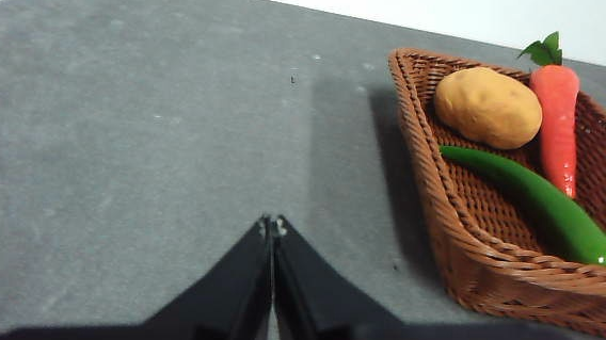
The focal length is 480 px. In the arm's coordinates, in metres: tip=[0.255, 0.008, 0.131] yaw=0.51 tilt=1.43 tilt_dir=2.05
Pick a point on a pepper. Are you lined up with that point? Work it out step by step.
Pepper: at (530, 199)
Spot straight below the gripper: below the picture
Error right in the picture ≈ 0.201 m
Error up in the picture ≈ 0.174 m
Picture right, in the arm's axes = (cos(yaw), sin(yaw)) = (cos(0.51), sin(0.51)) = (0.873, 0.488)
Picture up, in the arm's axes = (-sin(yaw), cos(yaw)) = (-0.488, 0.873)
Move = error right * picture right + error up * picture up = 0.201 * (0.873, 0.488) + 0.174 * (-0.488, 0.873) = (0.091, 0.250) m
Target = tip + move = (0.255, 0.008) + (0.091, 0.250) = (0.346, 0.258) m
Length of the move = sqrt(0.091^2 + 0.250^2) = 0.266 m
Lined up (within 0.02 m)? 0.266 >= 0.02, so no
